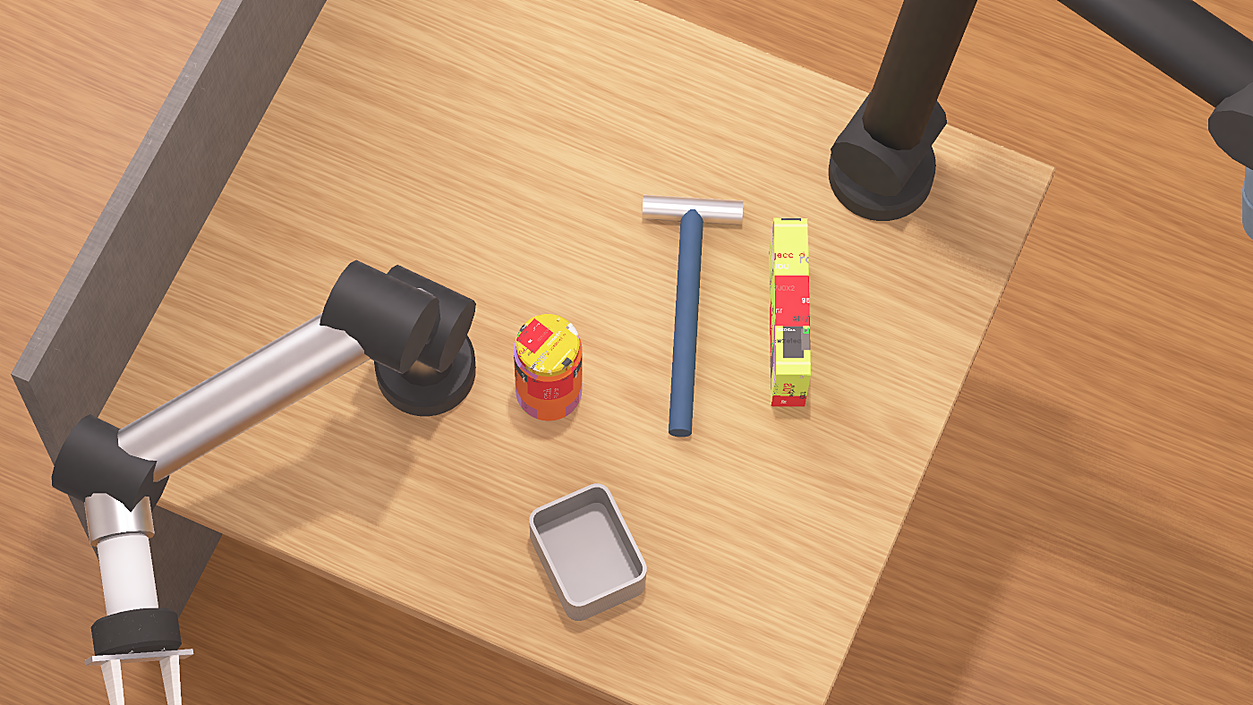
[INFO] distance between the jar seen at (548, 367) and the bin seen at (587, 552) (m): 0.21
[INFO] the jar width, estimated (m): 0.07
